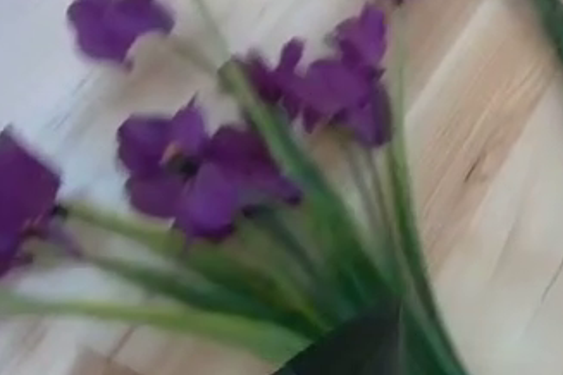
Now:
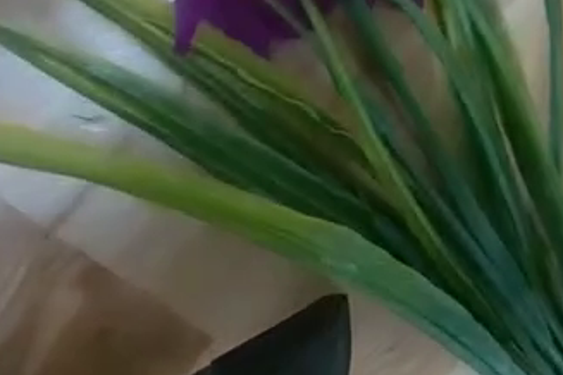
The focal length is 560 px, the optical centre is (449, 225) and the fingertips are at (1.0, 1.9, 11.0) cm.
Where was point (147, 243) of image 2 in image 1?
[163, 357]
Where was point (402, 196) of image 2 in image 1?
[301, 304]
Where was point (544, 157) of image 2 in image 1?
[389, 270]
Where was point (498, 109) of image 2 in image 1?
[356, 248]
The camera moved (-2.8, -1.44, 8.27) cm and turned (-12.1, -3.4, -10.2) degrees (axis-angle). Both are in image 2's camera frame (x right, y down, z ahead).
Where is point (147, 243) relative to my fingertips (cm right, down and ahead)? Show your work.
Match in image 1: (163, 357)
Lens distortion: small
Without the rotation = (163, 357) rotated by (12.1, 3.4, 10.2) degrees = (201, 188)
Parallax in y = 188 - 243 = -55 px
Pixels from centre = 188 - 225 = -37 px
Depth = (focal length × move down - pixels from centre × move ahead) / parallax = (560 × (-1.44) - (-37) × 8.27) / (-55) = (-806.4 - (-305.99)) / (-55) = -500.41 / (-55) = 9.1 cm
Right of the camera = (x - centre x) × depth / focal length = (147 - 449) × 9.1 / 560 = -4.9 cm
Down from the camera = (y - centre y) × depth / focal length = (243 - 225) × 9.1 / 560 = 0.3 cm
From the fingertips = (right, down, depth) - fingertips = (-4.9, 0.3, 9.1) - (1.0, 1.9, 11.0) = (-5.9, -1.6, -1.9) cm
Would the fingertips close on that exact spot? no
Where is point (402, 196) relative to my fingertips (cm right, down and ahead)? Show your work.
Match in image 1: (301, 304)
Lens distortion: small
Without the rotation = (301, 304) rotated by (12.1, 3.4, 10.2) degrees = (335, 161)
Parallax in x = 335 - 402 = -67 px
Pixels from centre = 335 - 449 = -114 px
Depth = (focal length × move right - pixels from centre × move ahead) / parallax = (560 × (-2.8) - (-114) × 8.27) / (-67) = (-1568 - (-942.78)) / (-67) = -625.22 / (-67) = 9.3 cm
Right of the camera = (x - centre x) × depth / focal length = (402 - 449) × 9.3 / 560 = -0.8 cm
Down from the camera = (y - centre y) × depth / focal length = (196 - 225) × 9.3 / 560 = -0.5 cm
From the fingertips = (right, down, depth) - fingertips = (-0.8, -0.5, 9.3) - (1.0, 1.9, 11.0) = (-1.8, -2.4, -1.7) cm
Would the fingertips close on that exact spot? no
